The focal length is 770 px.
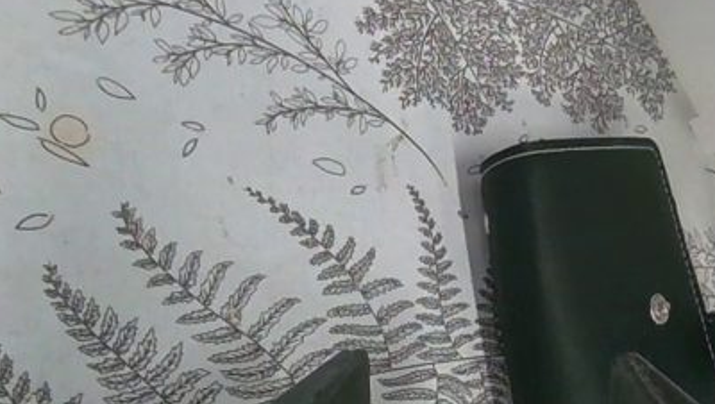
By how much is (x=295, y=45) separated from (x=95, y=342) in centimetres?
8.8

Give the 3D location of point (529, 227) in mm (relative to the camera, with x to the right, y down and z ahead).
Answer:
(46, 7, 199)

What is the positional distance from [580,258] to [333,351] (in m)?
0.070

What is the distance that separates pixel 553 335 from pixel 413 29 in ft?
0.312

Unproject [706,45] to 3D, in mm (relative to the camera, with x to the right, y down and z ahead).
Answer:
(117, -53, 246)

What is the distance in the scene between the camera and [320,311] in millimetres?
189

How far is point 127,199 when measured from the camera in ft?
0.592

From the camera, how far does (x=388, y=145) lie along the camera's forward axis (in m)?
0.210

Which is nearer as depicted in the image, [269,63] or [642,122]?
[269,63]

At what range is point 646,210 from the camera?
217mm

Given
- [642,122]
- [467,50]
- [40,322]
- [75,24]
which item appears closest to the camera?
[40,322]

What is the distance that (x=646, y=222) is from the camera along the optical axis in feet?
0.707

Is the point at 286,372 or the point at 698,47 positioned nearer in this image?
the point at 286,372

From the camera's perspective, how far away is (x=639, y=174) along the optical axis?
0.219m

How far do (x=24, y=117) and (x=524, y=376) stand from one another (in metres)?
0.128

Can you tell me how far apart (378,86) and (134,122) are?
0.063 m

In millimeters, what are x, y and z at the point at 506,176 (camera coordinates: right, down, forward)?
(40, -7, 205)

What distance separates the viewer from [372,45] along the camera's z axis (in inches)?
8.54

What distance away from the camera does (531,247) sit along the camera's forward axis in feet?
0.649

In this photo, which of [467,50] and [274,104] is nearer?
[274,104]

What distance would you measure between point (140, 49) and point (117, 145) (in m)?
0.025

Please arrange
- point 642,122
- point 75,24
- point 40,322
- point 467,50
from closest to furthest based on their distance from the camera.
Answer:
1. point 40,322
2. point 75,24
3. point 467,50
4. point 642,122

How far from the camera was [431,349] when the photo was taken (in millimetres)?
198
